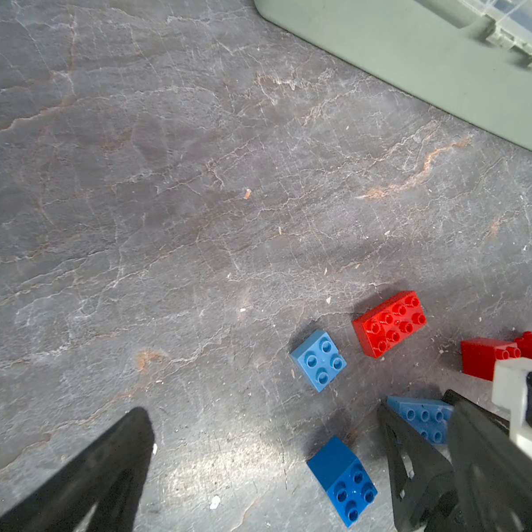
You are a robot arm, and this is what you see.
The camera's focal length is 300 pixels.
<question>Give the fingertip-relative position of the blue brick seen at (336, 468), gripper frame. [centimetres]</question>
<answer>From the current fingertip position, the blue brick seen at (336, 468) is reached by moving 3.1 cm right, 14.8 cm down and 7.2 cm forward.</answer>
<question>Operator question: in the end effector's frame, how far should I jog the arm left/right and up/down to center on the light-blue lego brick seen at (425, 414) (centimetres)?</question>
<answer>Aligning the claw with the light-blue lego brick seen at (425, 414) in gripper coordinates takes 11.5 cm right and 14.9 cm down.</answer>
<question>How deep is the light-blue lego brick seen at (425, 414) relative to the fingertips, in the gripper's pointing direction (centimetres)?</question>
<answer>The axial distance from the jaws to the light-blue lego brick seen at (425, 414) is 11.6 cm.</answer>
